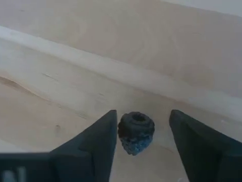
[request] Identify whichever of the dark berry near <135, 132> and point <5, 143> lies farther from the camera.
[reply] Point <5, 143> is farther.
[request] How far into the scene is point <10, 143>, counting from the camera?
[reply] About 0.127m from the camera.
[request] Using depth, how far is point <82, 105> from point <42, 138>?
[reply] Best guess: 0.040m.
